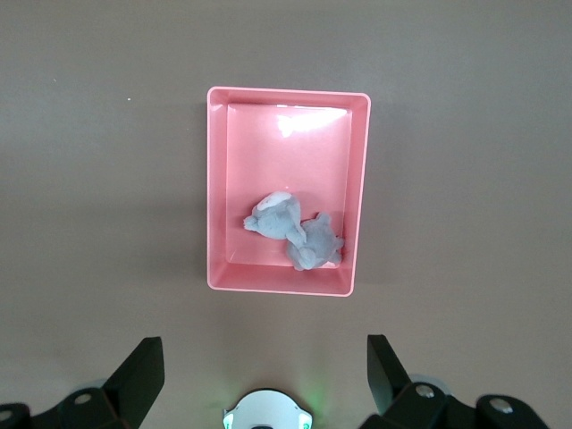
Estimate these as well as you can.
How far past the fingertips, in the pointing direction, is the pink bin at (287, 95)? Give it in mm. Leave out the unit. 393
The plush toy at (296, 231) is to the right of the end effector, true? Yes.
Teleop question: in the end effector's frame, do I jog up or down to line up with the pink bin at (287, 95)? up
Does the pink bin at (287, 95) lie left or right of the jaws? right
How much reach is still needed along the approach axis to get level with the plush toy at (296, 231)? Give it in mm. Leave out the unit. 409
